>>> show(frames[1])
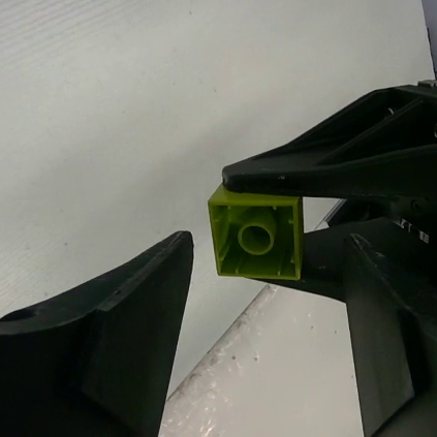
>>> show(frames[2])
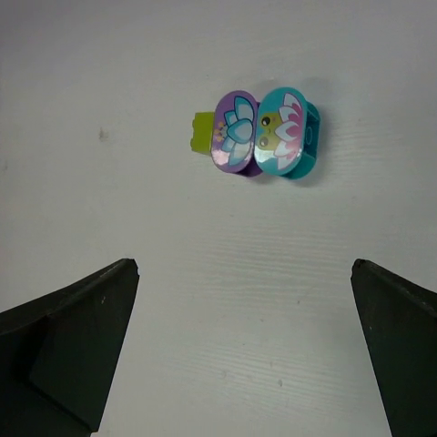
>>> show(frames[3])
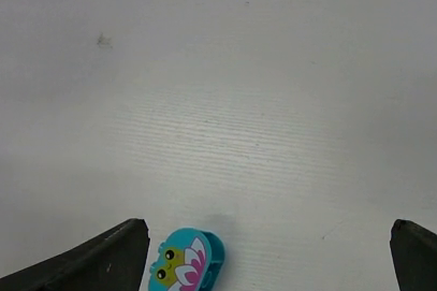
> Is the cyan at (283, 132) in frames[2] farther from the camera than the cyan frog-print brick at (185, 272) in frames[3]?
No.
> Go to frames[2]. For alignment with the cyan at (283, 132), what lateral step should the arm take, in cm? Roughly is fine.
3 cm to the right.
